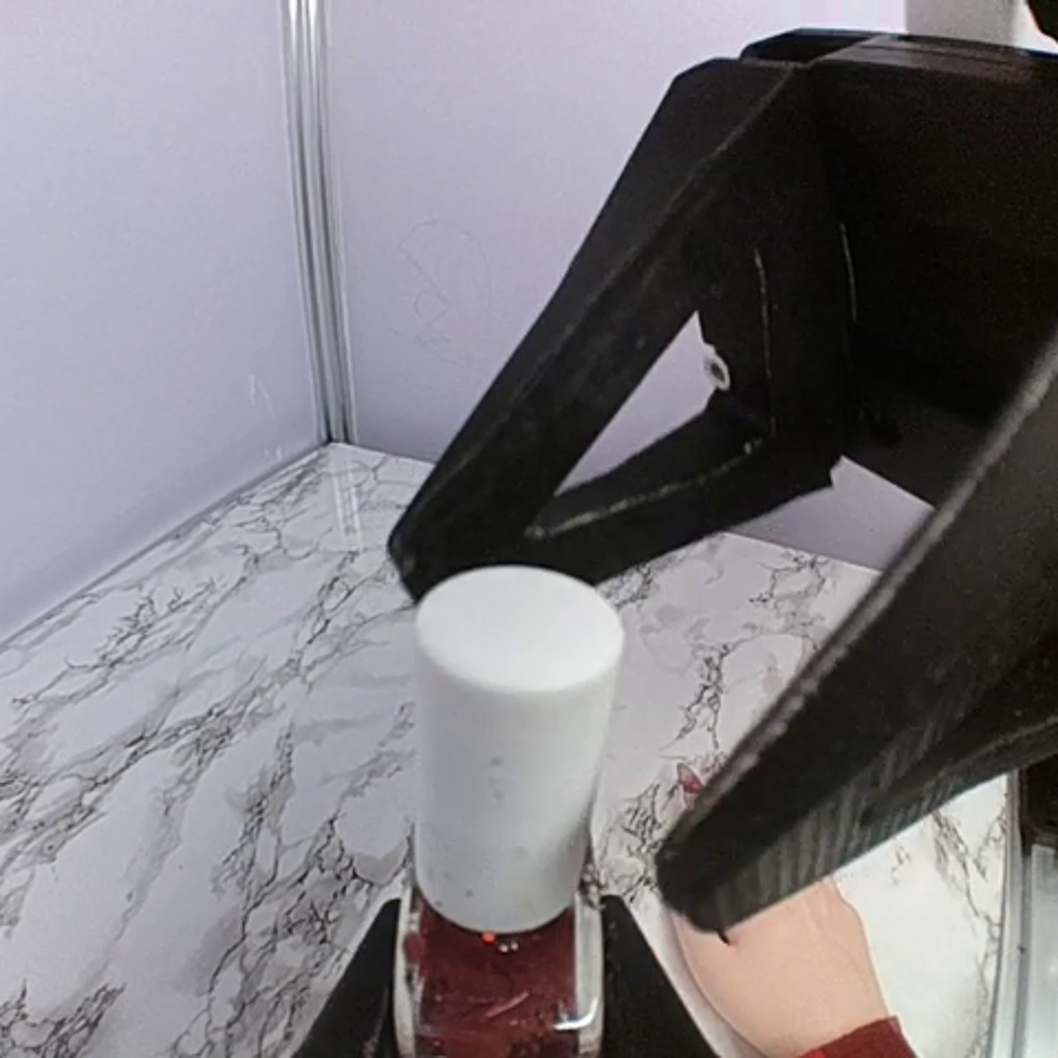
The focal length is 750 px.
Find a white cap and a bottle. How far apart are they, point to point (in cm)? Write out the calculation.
White cap: pixel (519, 644), depth ≈ 5.0 cm
Bottle: pixel (499, 970), depth ≈ 6.0 cm
Difference in the image plane ≈ 3.2 cm
Depth difference = 6.0 − 5.0 = 1.0 cm
Total distance = √(difference in the image plane² + depth difference²) = √(3.2² + 1.0²) = 3.4 cm
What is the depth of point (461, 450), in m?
0.082
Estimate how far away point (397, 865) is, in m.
0.362
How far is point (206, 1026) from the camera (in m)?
0.276
